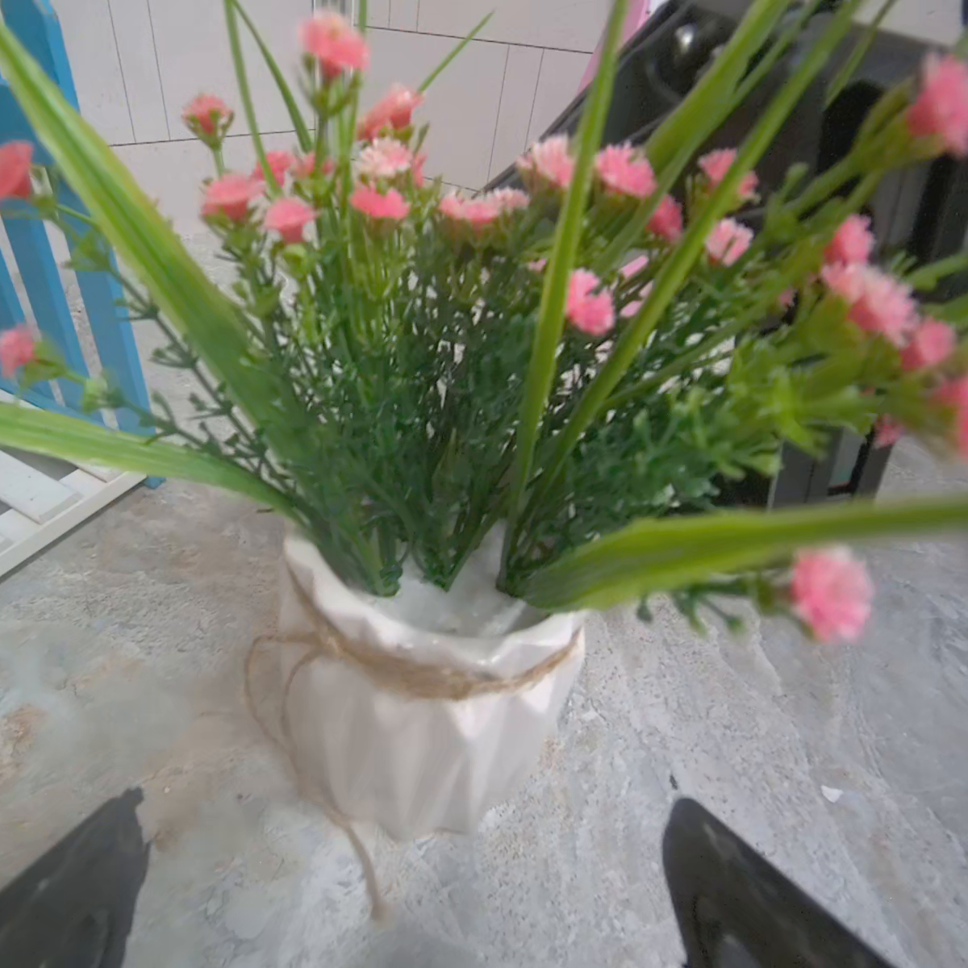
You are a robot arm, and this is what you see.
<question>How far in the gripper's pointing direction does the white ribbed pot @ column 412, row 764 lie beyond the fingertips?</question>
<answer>about 2.5 cm</answer>
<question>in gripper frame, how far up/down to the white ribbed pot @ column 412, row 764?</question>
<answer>down by 2.2 cm</answer>
